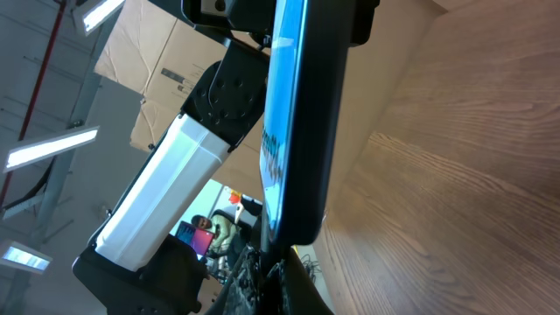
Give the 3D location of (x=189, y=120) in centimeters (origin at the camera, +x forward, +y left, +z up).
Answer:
(24.8, 7.7, 3.1)

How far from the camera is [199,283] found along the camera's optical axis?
347 millimetres

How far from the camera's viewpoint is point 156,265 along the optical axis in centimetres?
32.0

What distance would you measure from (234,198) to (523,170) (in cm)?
375.2

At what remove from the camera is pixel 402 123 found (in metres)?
0.751

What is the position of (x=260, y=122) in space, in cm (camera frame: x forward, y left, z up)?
(86.5, 5.3, 10.1)

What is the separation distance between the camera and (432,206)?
1.727 ft

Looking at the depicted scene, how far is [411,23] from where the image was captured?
847 mm

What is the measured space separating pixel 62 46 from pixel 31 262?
2433 mm

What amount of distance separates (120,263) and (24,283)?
4.672m

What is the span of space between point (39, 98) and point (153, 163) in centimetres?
343.3

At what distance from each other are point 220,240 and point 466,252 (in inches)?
131.38

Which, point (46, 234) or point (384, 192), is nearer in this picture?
point (384, 192)

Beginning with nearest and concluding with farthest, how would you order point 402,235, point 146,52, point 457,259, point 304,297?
point 304,297 < point 457,259 < point 402,235 < point 146,52

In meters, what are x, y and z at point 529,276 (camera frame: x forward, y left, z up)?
(0.335, -0.299, -0.143)

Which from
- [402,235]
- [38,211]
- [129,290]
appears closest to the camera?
[129,290]

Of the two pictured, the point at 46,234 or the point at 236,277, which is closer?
the point at 236,277

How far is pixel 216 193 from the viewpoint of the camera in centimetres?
399.2

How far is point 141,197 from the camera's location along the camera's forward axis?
0.919ft

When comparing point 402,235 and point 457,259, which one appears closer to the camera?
point 457,259

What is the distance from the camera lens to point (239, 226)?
12.080ft

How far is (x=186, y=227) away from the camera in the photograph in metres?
2.555

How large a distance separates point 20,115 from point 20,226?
1.470 m
